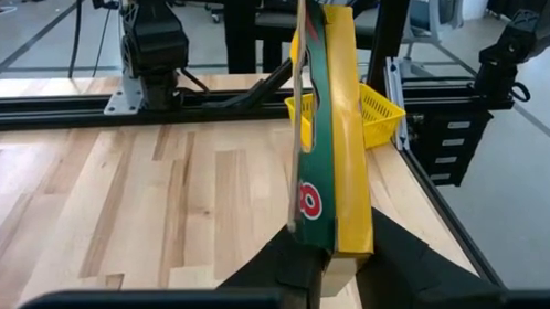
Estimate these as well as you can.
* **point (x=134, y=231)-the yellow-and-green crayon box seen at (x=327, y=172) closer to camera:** The yellow-and-green crayon box seen at (x=327, y=172).
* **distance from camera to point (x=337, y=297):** 14 inches.
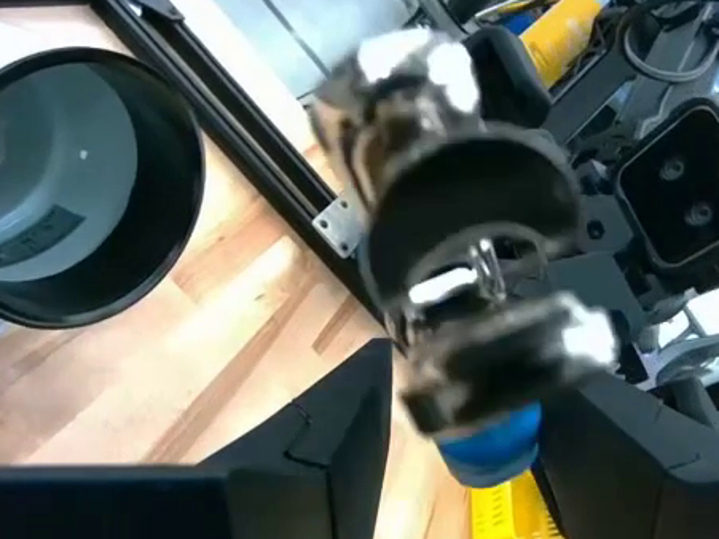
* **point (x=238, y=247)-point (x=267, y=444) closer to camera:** Point (x=267, y=444).
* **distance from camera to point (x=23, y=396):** 12 inches.
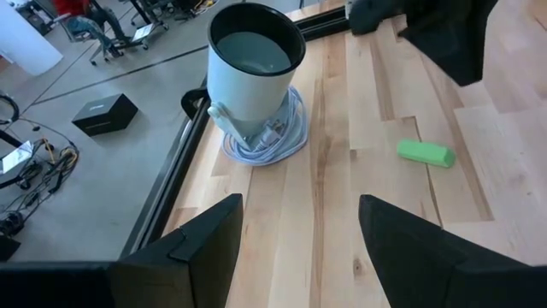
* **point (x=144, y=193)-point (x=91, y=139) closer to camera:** Point (x=144, y=193).
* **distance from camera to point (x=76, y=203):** 85 inches.
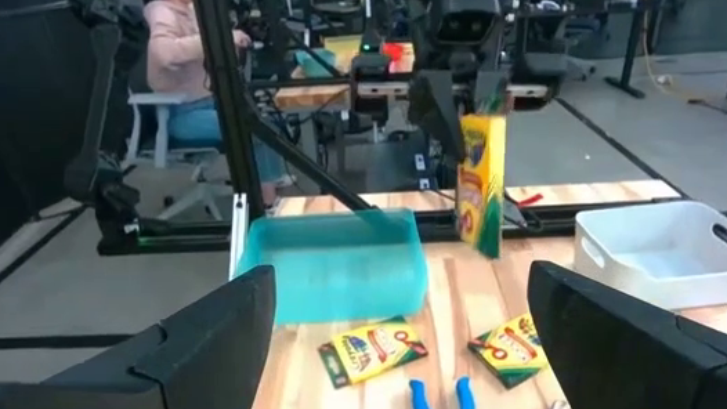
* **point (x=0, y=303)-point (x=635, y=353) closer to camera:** Point (x=635, y=353).
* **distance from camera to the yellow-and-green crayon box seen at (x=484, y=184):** 13 inches.
